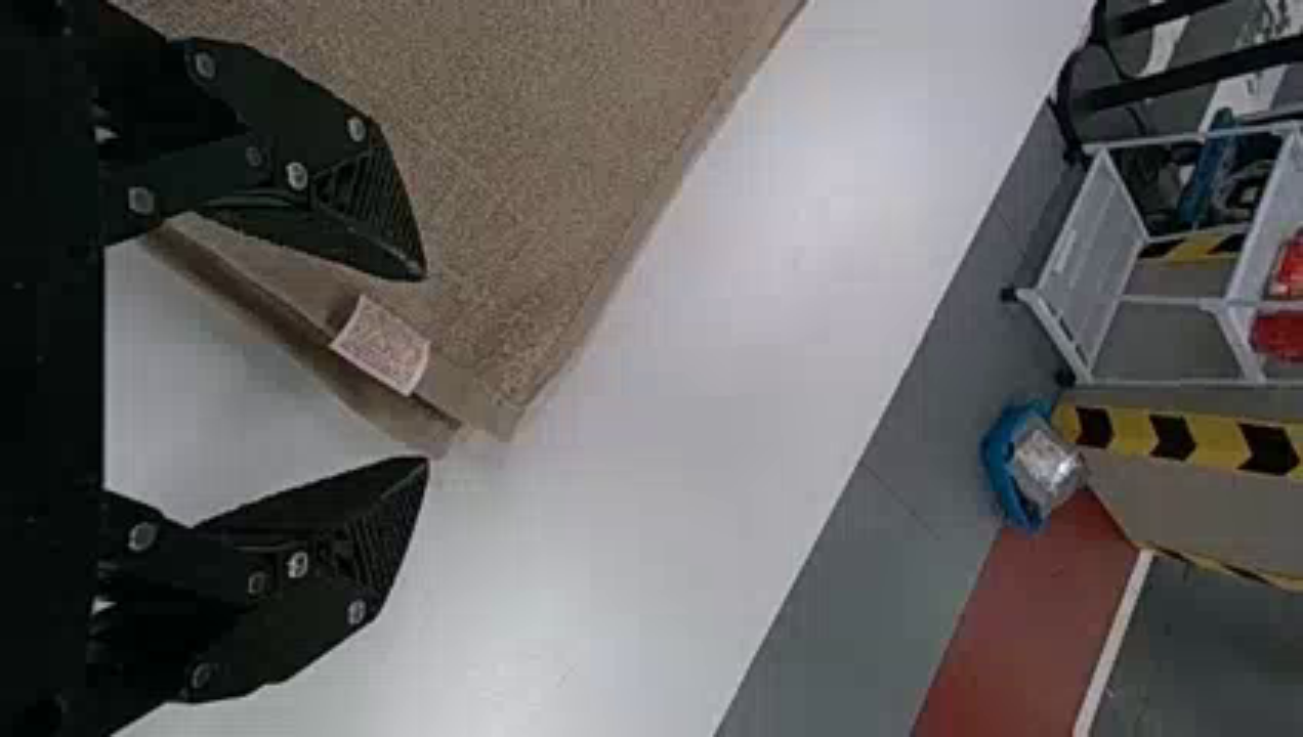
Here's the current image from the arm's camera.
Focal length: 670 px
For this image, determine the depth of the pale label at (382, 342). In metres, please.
0.20
